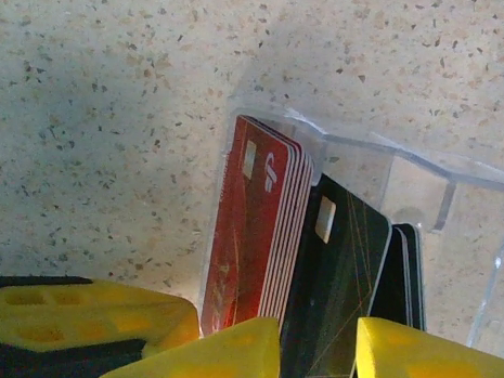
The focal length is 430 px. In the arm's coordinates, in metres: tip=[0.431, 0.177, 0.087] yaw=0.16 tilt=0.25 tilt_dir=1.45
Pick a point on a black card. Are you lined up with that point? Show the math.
Black card: at (332, 262)
Where the gripper would land: (313, 305)
Error right in the picture ≈ 0.005 m
Error up in the picture ≈ 0.011 m
Picture right, in the arm's axes = (cos(yaw), sin(yaw)) = (cos(0.16), sin(0.16)) = (0.987, 0.159)
Picture up, in the arm's axes = (-sin(yaw), cos(yaw)) = (-0.159, 0.987)
Move = error right × picture right + error up × picture up = 0.005 × (0.987, 0.159) + 0.011 × (-0.159, 0.987) = (0.003, 0.012) m
Goal = tip + move = (0.431, 0.177) + (0.003, 0.012) = (0.434, 0.189) m
Distance to move = √(0.003² + 0.012²) = 0.012 m
Lined up (within 0.02 m)? 0.012 < 0.02, so yes
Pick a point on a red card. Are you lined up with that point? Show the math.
Red card: at (243, 230)
Where the gripper would land: (313, 305)
Error right in the picture ≈ -0.020 m
Error up in the picture ≈ 0.011 m
Picture right, in the arm's axes = (cos(yaw), sin(yaw)) = (cos(0.16), sin(0.16)) = (0.987, 0.159)
Picture up, in the arm's axes = (-sin(yaw), cos(yaw)) = (-0.159, 0.987)
Move = error right × picture right + error up × picture up = -0.020 × (0.987, 0.159) + 0.011 × (-0.159, 0.987) = (-0.021, 0.008) m
Goal = tip + move = (0.431, 0.177) + (-0.021, 0.008) = (0.410, 0.185) m
Distance to move = √((-0.021)² + 0.008²) = 0.022 m
Lined up (within 0.02 m)? 0.022 ≥ 0.02, so no
